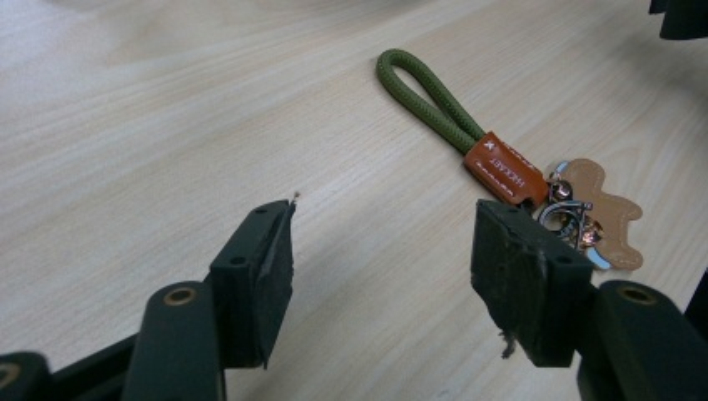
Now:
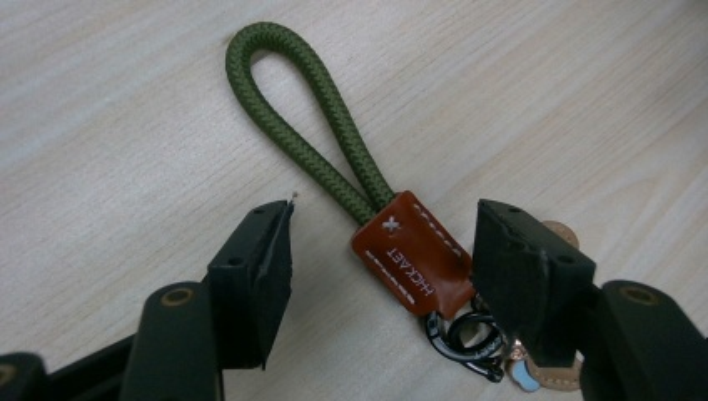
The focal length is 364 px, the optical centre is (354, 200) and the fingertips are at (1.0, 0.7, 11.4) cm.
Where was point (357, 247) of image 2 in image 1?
[470, 159]
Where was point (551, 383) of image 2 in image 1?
[621, 263]
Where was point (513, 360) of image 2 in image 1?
[585, 245]
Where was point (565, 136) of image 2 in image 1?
[572, 120]
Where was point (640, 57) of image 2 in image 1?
[601, 83]
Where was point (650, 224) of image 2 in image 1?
[644, 173]
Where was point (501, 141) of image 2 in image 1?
[536, 120]
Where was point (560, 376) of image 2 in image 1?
[627, 258]
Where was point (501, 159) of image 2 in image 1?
[539, 129]
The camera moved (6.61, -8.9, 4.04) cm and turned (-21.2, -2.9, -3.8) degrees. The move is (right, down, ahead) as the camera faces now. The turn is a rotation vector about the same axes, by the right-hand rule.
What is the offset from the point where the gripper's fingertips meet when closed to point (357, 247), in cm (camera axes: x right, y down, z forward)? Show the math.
Match in image 1: (470, 159)
Lens distortion: small
Corrected for the turn = (470, 159) rotated by (21.2, 2.9, 3.8) degrees = (514, 17)
Shift in y = 17 − 247 = -230 px
Pixels from centre = 17 − 200 = -183 px
Depth = (focal length × move down − pixels from centre × move ahead) ÷ shift = (364 × (-8.9) − (-183) × 4.04) ÷ (-230) = (-3239.6 − (-739.32)) ÷ (-230) = -2500.28 ÷ (-230) = 10.9 cm
Right of the camera = (x − centre x) × depth ÷ focal length = (357 − 354) × 10.9 ÷ 364 = 0.1 cm
Down from the camera = (y − centre y) × depth ÷ focal length = (247 − 200) × 10.9 ÷ 364 = 1.4 cm
From the fingertips = (right, down, depth) − fingertips = (0.1, 1.4, 10.9) − (1.0, 0.7, 11.4) = (-0.9, 0.7, -0.5) cm
Would closing now pinch that exact spot? yes
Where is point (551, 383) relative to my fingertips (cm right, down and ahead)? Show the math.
Match in image 1: (621, 263)
Lens distortion: small
Corrected for the turn = (621, 263) rotated by (21.2, 2.9, 3.8) degrees = (649, 146)
Shift in y = 146 − 383 = -237 px
Pixels from centre = 146 − 200 = -54 px
Depth = (focal length × move down − pixels from centre × move ahead) ÷ shift = (364 × (-8.9) − (-54) × 4.04) ÷ (-237) = (-3239.6 − (-218.16)) ÷ (-237) = -3021.44 ÷ (-237) = 12.7 cm
Right of the camera ≈ 7.0 cm
Down from the camera ≈ 6.5 cm
From the fingertips = (right, down, depth) − fingertips = (7.0, 6.5, 12.7) − (1.0, 0.7, 11.4) = (6.0, 5.8, 1.3) cm
Would closing now pinch that exact spot? no
